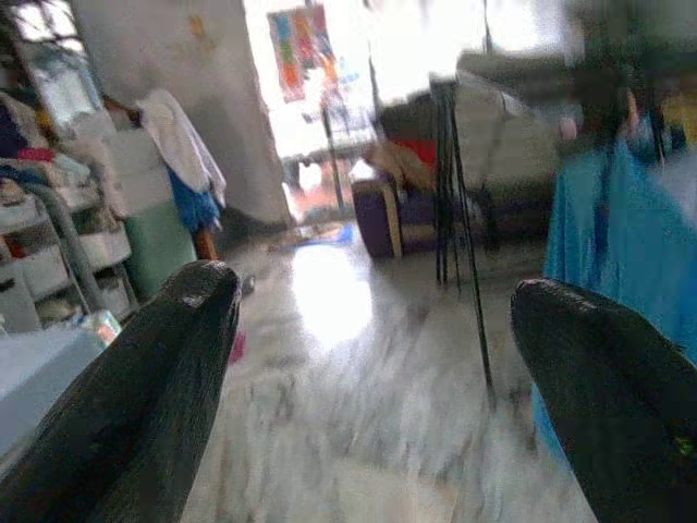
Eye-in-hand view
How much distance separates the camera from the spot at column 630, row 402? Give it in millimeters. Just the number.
64
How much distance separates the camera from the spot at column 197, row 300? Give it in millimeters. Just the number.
76
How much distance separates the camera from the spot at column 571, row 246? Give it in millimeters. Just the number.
834
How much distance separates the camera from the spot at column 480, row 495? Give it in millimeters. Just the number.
996
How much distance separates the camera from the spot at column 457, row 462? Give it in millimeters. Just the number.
1089
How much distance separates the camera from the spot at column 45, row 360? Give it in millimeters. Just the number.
450
